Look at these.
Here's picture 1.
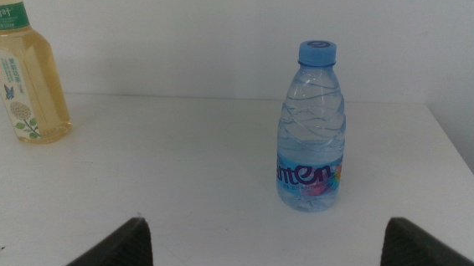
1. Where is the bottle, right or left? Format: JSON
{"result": "right"}
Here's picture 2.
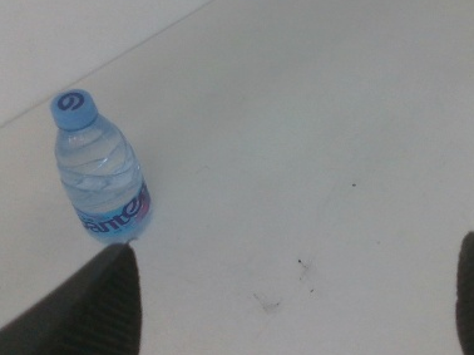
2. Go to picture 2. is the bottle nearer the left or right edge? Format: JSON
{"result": "left"}
